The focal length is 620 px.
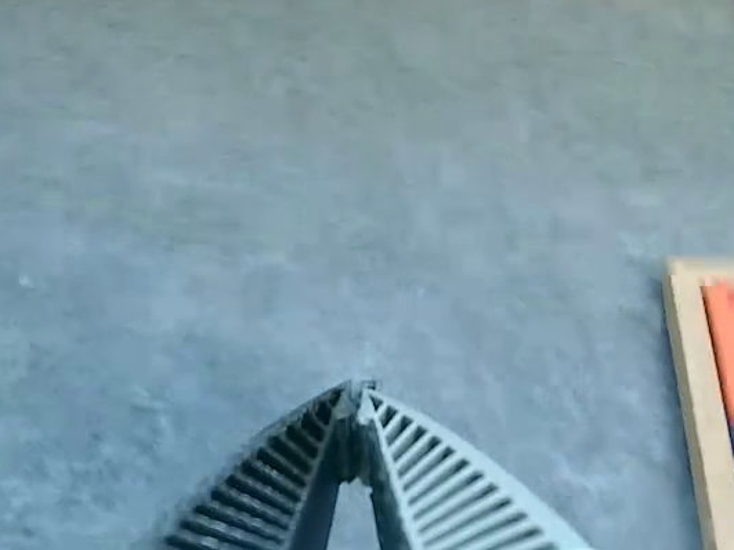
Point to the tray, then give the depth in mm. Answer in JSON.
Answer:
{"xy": [694, 423], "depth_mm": 180}

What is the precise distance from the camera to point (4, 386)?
212mm

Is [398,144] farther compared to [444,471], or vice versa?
[398,144]

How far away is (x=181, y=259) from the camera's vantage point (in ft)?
0.770

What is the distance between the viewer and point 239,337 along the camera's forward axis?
8.47 inches

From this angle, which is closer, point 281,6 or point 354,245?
point 354,245

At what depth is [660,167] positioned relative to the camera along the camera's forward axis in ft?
0.799

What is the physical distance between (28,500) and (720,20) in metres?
0.344

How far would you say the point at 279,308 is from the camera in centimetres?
22.0

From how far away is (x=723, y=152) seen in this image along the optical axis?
0.808 ft

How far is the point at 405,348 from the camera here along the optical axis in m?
0.207

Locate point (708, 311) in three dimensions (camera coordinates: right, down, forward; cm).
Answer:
(11.1, 1.2, 20.0)

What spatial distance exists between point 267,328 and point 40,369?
0.249 feet

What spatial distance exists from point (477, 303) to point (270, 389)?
0.249 ft

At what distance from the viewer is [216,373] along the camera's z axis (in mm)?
209

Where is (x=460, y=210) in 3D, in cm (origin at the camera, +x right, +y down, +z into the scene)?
(3.6, -2.5, 23.8)

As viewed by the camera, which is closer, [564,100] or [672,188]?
[672,188]

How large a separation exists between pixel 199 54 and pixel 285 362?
0.168 metres
